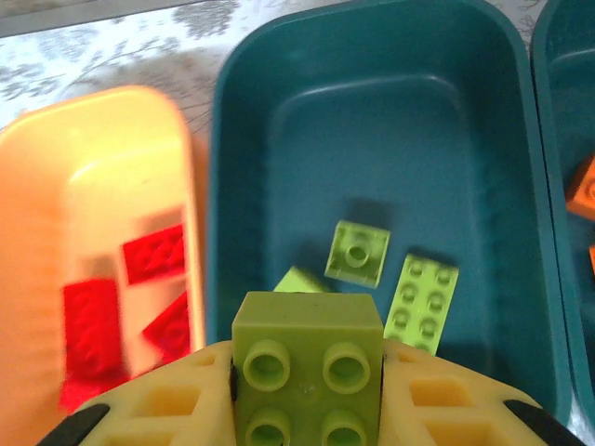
Can you see whether pixel (450, 254) or the lime brick at (307, 367) is farther from the camera?
Pixel (450, 254).
Which is closest to the camera between pixel (288, 347) and pixel (390, 239)?
Pixel (288, 347).
Estimate depth: pixel (551, 78).
About 8.7 inches.
Depth estimate for pixel (227, 389), please.
About 2.9 inches.
Say whether pixel (184, 429) is located less than 1 inch from the camera that shot this. Write 1 for yes and 0 for no.
0
